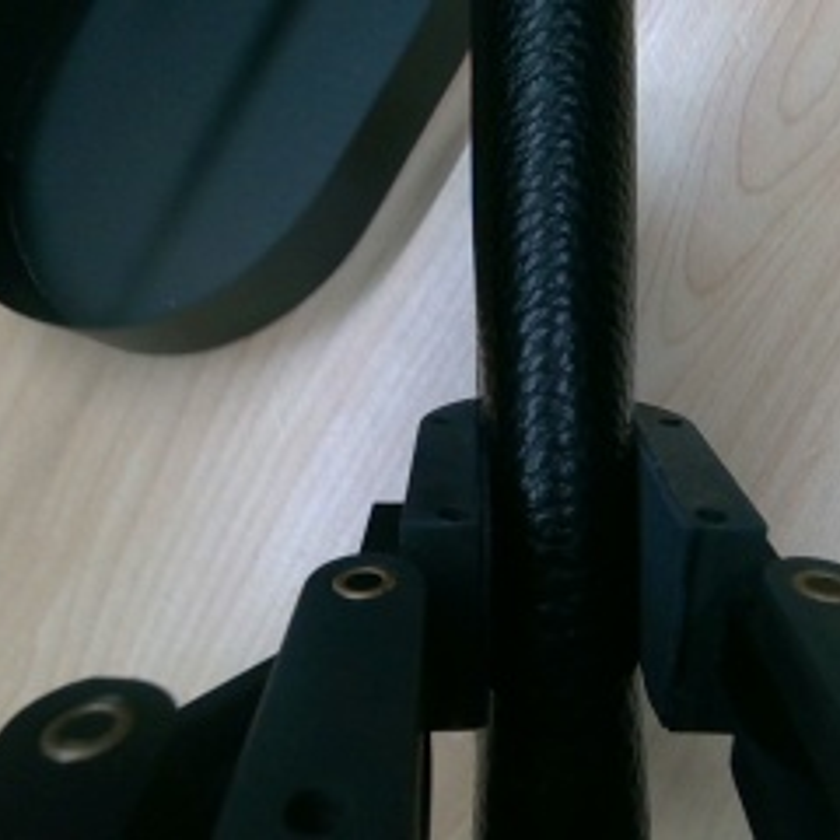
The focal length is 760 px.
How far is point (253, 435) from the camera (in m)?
0.23
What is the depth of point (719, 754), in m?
0.18
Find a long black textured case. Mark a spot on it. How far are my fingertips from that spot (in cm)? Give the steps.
Where the fingertips would meet: pixel (541, 471), depth ≈ 11.4 cm
Long black textured case: pixel (551, 316), depth ≈ 8.9 cm
Forward = object depth - fingertip depth = 8.9 - 11.4 = -2.5 cm
Right of the fingertips ≈ -0.1 cm
Down from the fingertips ≈ -2.0 cm
Total distance = √(forward² + right² + down²) = √((-2.5)² + (-0.1)² + (-2.0)²) = 3.2 cm
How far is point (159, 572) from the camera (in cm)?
22.8
